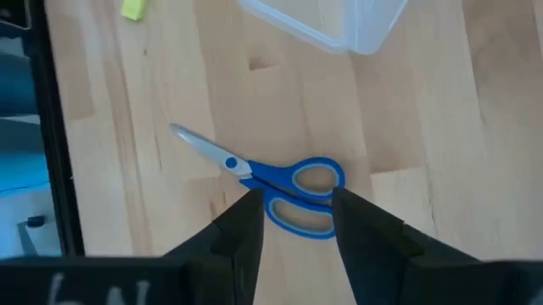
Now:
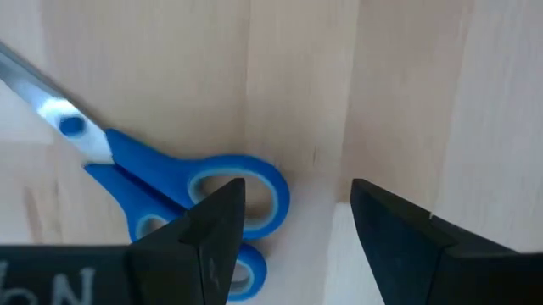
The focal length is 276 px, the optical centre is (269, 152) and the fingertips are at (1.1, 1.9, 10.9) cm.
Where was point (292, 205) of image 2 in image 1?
[347, 178]
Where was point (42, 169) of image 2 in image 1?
[217, 188]
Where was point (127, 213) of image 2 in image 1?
[263, 199]
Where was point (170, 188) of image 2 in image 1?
[283, 182]
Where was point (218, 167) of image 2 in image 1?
[304, 165]
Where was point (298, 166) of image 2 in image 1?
[345, 157]
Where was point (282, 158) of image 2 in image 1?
[336, 154]
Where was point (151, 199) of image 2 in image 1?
[274, 190]
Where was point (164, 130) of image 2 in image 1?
[274, 154]
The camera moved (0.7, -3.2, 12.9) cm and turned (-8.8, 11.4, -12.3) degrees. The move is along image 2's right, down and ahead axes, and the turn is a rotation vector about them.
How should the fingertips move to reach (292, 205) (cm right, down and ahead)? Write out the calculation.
In image 1: (347, 178)
Lens distortion: small
Corrected for the turn = (347, 178) rotated by (8.8, -11.4, 12.3) degrees = (288, 145)
Shift in y = 145 − 205 = -60 px
Pixels from centre = 145 − 152 = -7 px
Depth = (focal length × move down − pixels from centre × move ahead) / shift = (276 × (-3.2) − (-7) × 12.9) / (-60) = (-883.2 − (-90.3)) / (-60) = -792.9 / (-60) = 13.2 cm
Right of the camera = (x − centre x) × depth / focal length = (292 − 269) × 13.2 / 276 = 1.1 cm
Down from the camera = (y − centre y) × depth / focal length = (205 − 152) × 13.2 / 276 = 2.5 cm
From the fingertips = (right, down, depth) − fingertips = (1.1, 2.5, 13.2) − (1.1, 1.9, 10.9) = (0.0, 0.6, 2.3) cm
Would closing now pinch that exact spot? no
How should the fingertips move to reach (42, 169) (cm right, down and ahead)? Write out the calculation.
In image 1: (217, 188)
Lens distortion: small
Corrected for the turn = (217, 188) rotated by (8.8, -11.4, 12.3) degrees = (156, 128)
Shift in x = 156 − 42 = 114 px
Pixels from centre = 156 − 269 = -113 px
Depth = (focal length × move right − pixels from centre × move ahead) / shift = (276 × 0.7 − (-113) × 12.9) / 114 = (193.2 − (-1457.7)) / 114 = 1650.9 / 114 = 14.5 cm
Right of the camera ≈ -12.1 cm
Down from the camera ≈ 0.9 cm
From the fingertips = (right, down, depth) − fingertips = (-12.1, 0.9, 14.5) − (1.1, 1.9, 10.9) = (-13.2, -1.0, 3.6) cm
Would closing now pinch that exact spot? no
